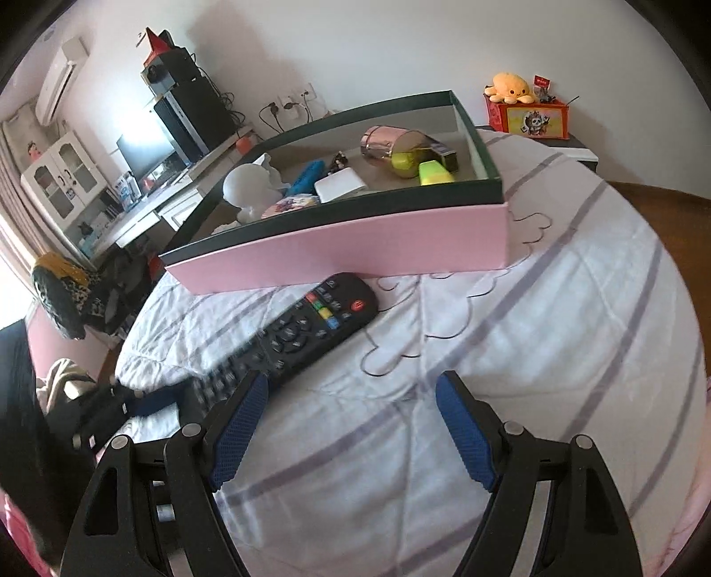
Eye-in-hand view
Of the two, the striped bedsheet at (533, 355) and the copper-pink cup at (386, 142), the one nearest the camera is the striped bedsheet.
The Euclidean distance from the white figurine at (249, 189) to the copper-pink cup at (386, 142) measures 13.1 cm.
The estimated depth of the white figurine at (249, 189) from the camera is 22.5 cm.
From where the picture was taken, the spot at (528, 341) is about 10.9 cm away.
